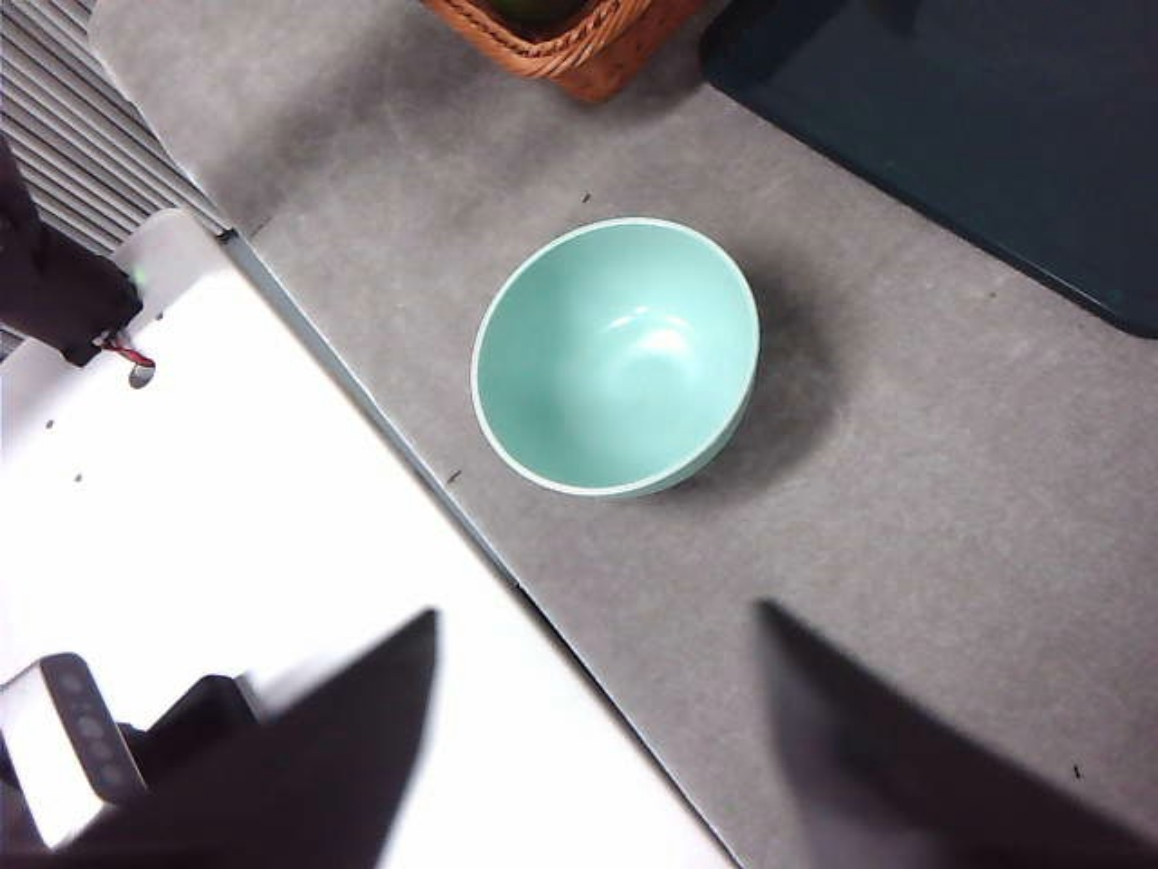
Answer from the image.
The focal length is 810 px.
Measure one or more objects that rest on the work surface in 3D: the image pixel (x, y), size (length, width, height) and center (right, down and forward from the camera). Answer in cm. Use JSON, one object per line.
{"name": "mint green bowl", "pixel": [621, 355], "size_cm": [11.6, 11.4, 5.6], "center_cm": [2.0, -2.6, 34.8]}

